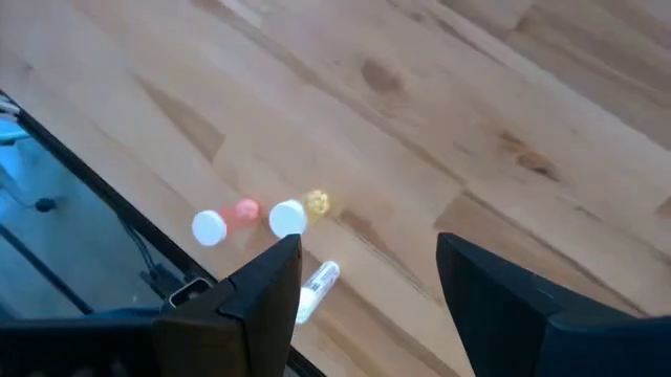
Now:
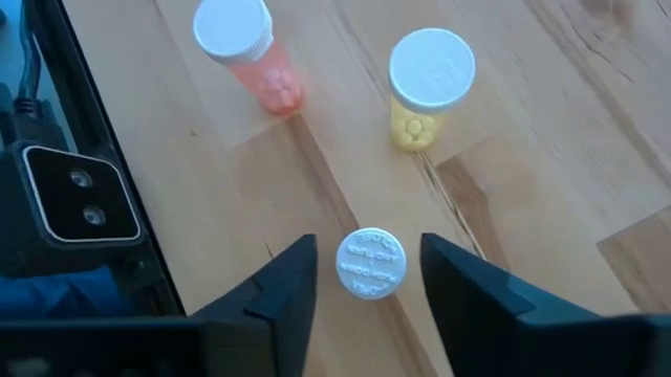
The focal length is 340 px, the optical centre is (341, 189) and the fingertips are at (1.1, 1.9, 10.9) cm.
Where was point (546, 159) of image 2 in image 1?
[390, 191]
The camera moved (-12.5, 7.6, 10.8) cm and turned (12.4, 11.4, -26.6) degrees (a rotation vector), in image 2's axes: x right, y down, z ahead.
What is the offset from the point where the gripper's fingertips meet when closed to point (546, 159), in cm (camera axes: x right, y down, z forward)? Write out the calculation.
Same point in image 1: (390, 191)
Lens distortion: small
Without the rotation = (390, 191) rotated by (-12.4, -11.4, 26.6) degrees = (301, 270)
Disparity in x = 301 - 546 = -245 px
Pixels from centre = 301 - 341 = -40 px
Depth = (focal length · move right - pixels from centre · move ahead) / disparity = (340 · (-12.5) - (-40) · 10.8) / (-245) = (-4250 - (-432)) / (-245) = -3818 / (-245) = 15.6 cm
Right of the camera = (x - centre x) · depth / focal length = (546 - 341) · 15.6 / 340 = 9.4 cm
Down from the camera = (y - centre y) · depth / focal length = (159 - 189) · 15.6 / 340 = -1.4 cm
Offset = (right, down, depth) - fingertips = (9.4, -1.4, 15.6) - (1.1, 1.9, 10.9) = (8.3, -3.3, 4.7) cm
Between the fingers? no
